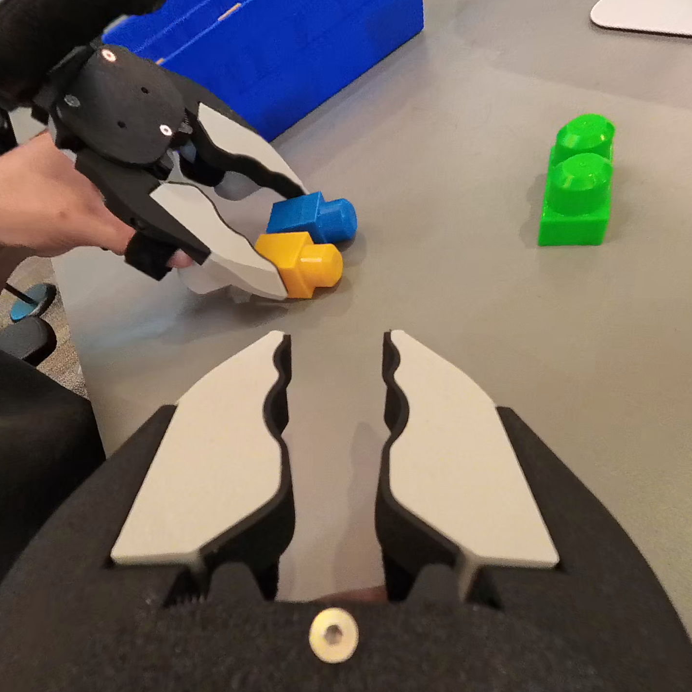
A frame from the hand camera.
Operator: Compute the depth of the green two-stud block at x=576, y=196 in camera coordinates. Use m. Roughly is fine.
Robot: The green two-stud block at x=576, y=196 has a depth from the camera of 0.20 metres.
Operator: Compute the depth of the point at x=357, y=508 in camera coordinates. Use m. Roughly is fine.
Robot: The point at x=357, y=508 has a depth from the camera of 0.18 metres.
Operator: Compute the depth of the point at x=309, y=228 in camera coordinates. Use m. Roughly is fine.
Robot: The point at x=309, y=228 has a depth from the camera of 0.27 metres.
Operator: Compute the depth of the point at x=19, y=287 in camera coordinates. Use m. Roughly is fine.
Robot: The point at x=19, y=287 has a depth from the camera of 2.04 metres.
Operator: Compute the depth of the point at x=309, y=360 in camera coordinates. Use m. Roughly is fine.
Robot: The point at x=309, y=360 has a depth from the camera of 0.24 metres.
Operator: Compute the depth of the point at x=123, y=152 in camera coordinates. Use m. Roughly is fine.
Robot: The point at x=123, y=152 has a depth from the camera of 0.20 metres.
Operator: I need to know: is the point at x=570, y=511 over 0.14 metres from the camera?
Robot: no
